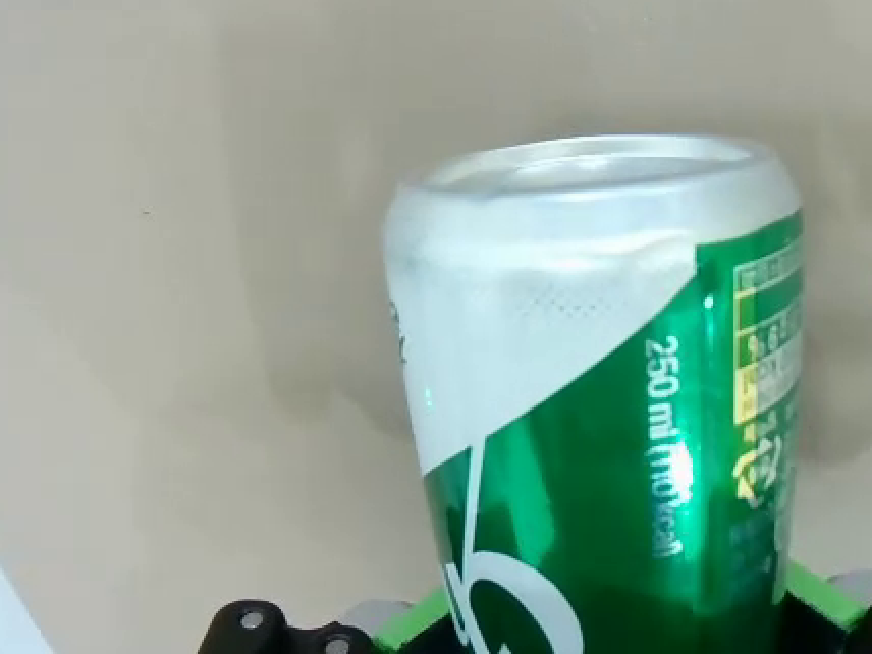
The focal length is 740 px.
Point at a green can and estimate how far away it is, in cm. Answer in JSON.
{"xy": [595, 292], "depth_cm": 6.9}
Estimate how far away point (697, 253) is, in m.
0.070
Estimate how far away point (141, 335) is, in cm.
16.9
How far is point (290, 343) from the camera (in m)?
0.158
